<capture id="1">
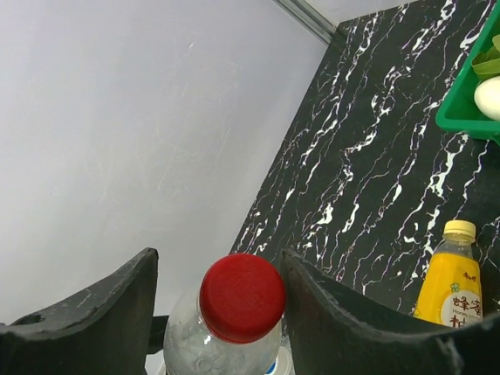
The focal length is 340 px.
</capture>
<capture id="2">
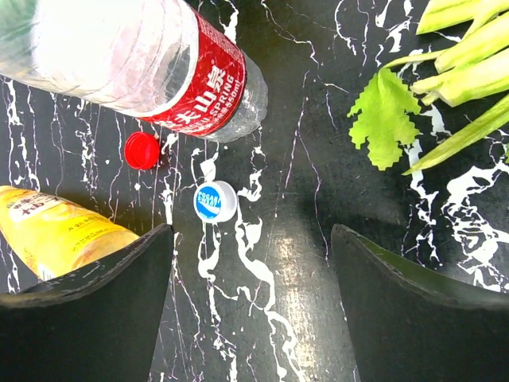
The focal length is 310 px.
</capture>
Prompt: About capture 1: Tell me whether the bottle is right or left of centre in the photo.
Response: Right

